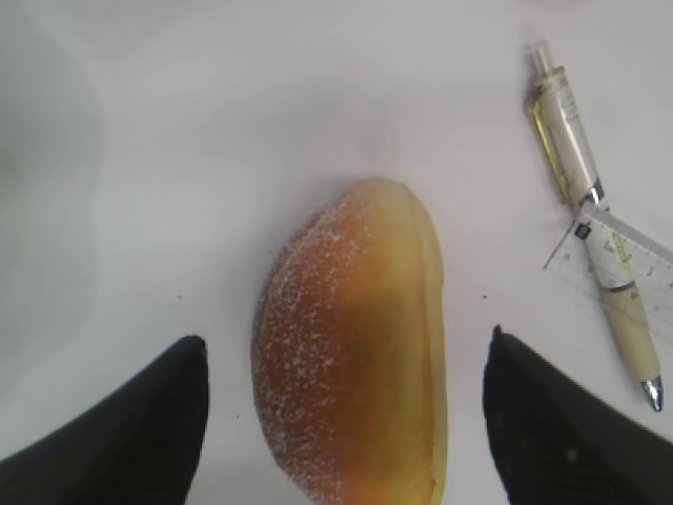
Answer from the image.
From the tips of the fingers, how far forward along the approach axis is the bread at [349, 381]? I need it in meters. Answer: 0.017 meters forward.
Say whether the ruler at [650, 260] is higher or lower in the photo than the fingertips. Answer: Higher.
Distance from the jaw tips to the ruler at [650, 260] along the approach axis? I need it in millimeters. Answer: About 78 millimeters.
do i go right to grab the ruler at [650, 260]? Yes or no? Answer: yes
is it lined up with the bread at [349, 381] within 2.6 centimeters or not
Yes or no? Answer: yes
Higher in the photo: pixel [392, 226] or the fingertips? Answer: Pixel [392, 226].
